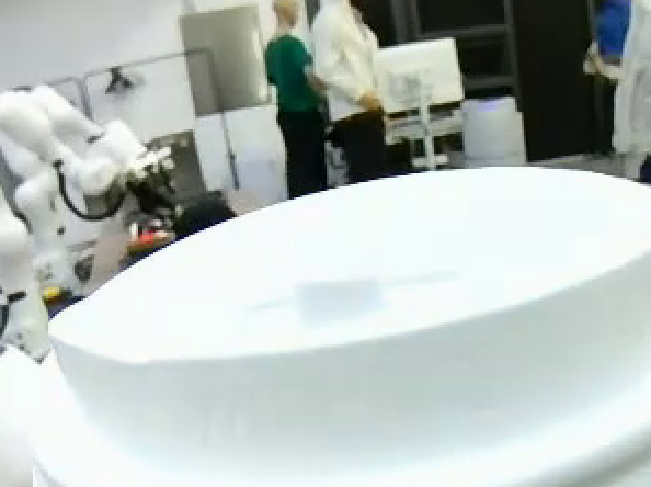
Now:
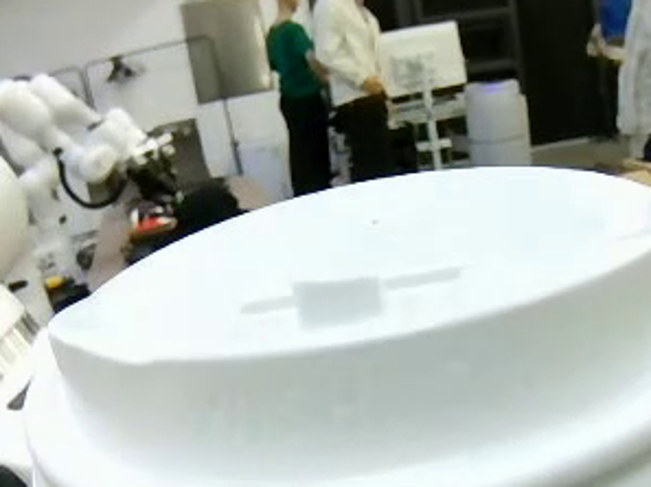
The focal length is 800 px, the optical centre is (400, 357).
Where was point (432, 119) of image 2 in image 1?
[429, 135]
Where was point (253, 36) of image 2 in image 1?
[251, 49]
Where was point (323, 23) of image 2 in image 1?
[322, 38]
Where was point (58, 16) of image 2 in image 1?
[57, 26]
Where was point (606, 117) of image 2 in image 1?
[601, 135]
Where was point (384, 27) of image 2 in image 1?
[382, 43]
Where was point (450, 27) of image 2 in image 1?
[447, 43]
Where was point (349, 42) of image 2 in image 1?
[347, 58]
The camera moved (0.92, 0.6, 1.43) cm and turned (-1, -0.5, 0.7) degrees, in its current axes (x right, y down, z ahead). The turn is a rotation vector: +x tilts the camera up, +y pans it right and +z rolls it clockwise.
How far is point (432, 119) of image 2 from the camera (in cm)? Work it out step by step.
Same point in image 1: (429, 135)
Lens distortion: too large to triangulate
Depth ≈ 512.5 cm
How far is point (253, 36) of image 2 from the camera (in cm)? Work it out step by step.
Same point in image 1: (251, 49)
Lens distortion: too large to triangulate
Depth ≈ 586.9 cm
